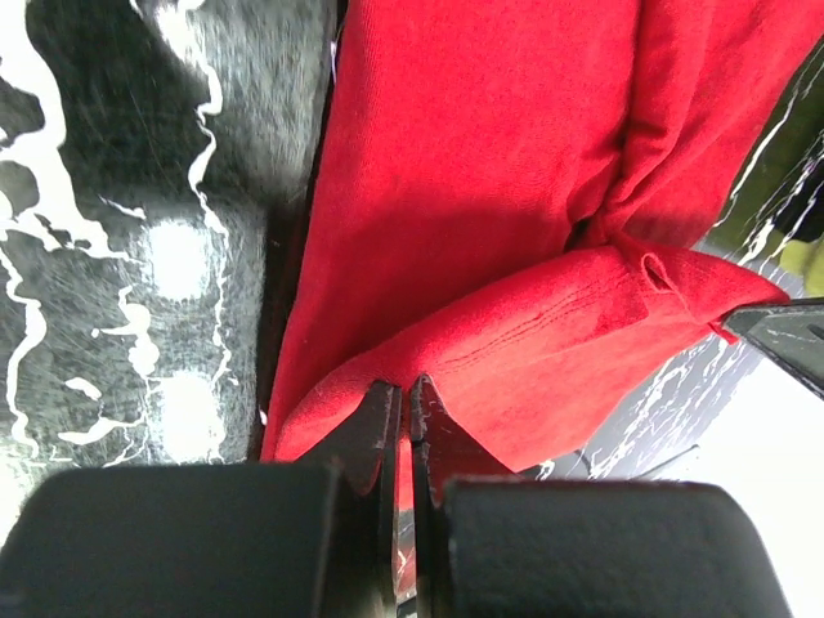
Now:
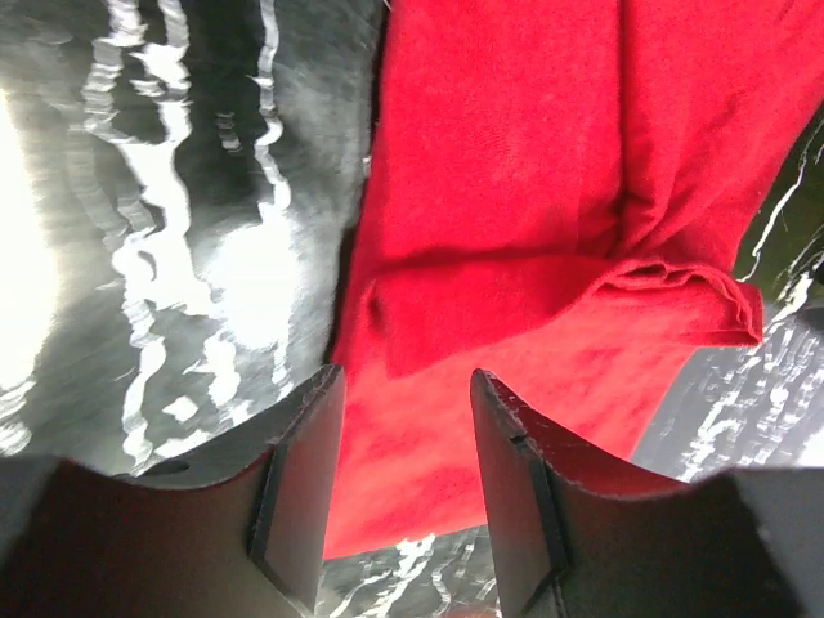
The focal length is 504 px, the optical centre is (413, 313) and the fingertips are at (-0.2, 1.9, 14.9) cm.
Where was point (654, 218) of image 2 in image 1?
[663, 150]
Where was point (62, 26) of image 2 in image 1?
out of view
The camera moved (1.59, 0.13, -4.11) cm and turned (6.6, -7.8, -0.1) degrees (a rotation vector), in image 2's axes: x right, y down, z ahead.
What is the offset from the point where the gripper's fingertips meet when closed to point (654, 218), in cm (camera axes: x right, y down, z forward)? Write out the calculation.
In image 1: (663, 150)
Lens distortion: small
Without the rotation = (663, 150) rotated by (-6.6, 7.8, 0.1) degrees = (746, 202)
Parallax in x = 746 - 654 = 92 px
Pixels from centre = 746 - 413 = 333 px
Depth = (focal length × move right - pixels from centre × move ahead) / parallax = (504 × 1.59 - 333 × (-4.11)) / 92 = (801.36 - (-1368.63)) / 92 = 2169.99 / 92 = 23.6 cm
Right of the camera = (x - centre x) × depth / focal length = (654 - 413) × 23.6 / 504 = 11.3 cm
Down from the camera = (y - centre y) × depth / focal length = (218 - 313) × 23.6 / 504 = -4.4 cm
Offset = (right, down, depth) - fingertips = (11.3, -4.4, 23.6) - (-0.2, 1.9, 14.9) = (11.5, -6.3, 8.7) cm
If I closed now, would that point be between the fingertips? no
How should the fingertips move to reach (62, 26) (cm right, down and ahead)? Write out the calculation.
In image 1: out of view, so can't triangulate
Depth by eye ≈ 13.5 cm
Right of the camera = (x - centre x) × depth / focal length = (62 - 413) × 13.5 / 504 = -9.4 cm
Down from the camera = (y - centre y) × depth / focal length = (26 - 313) × 13.5 / 504 = -7.7 cm
Offset = (right, down, depth) - fingertips = (-9.4, -7.7, 13.5) - (-0.2, 1.9, 14.9) = (-9.2, -9.6, -1.4) cm
If I closed now, would that point be between the fingertips? no
